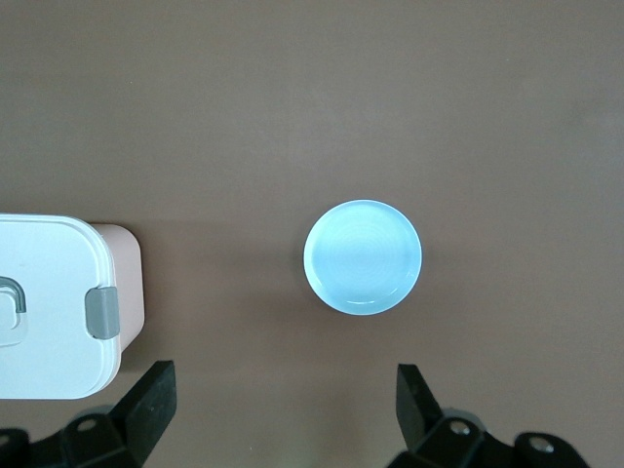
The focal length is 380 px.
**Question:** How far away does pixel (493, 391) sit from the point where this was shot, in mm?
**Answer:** 638 mm

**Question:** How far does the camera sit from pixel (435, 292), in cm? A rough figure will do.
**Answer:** 61 cm

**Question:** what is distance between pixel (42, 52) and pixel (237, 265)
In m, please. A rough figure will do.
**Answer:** 0.44 m

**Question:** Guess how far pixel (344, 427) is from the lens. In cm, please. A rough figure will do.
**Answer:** 65 cm

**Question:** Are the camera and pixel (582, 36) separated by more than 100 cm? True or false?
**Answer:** False

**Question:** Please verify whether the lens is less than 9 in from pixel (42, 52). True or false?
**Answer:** False

